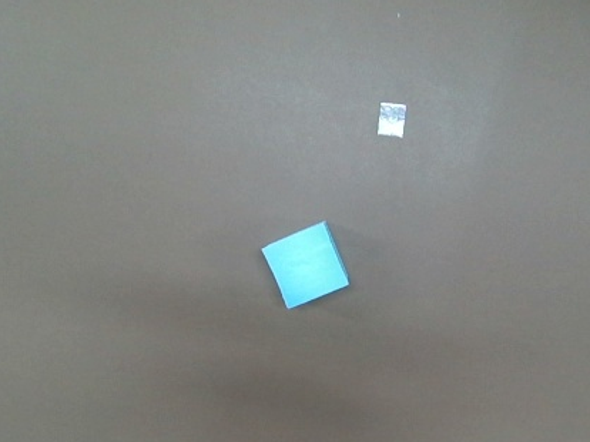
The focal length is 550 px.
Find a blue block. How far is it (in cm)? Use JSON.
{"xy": [307, 264], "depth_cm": 50.0}
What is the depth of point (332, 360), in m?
0.571
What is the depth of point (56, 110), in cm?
53.3
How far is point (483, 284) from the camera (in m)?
0.552
